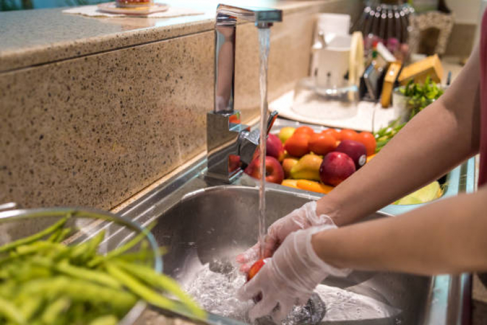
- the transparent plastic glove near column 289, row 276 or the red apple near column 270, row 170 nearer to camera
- the transparent plastic glove
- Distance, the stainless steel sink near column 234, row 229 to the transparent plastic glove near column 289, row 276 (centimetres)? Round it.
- about 31 centimeters
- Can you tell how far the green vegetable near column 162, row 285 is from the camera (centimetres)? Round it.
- about 71 centimeters
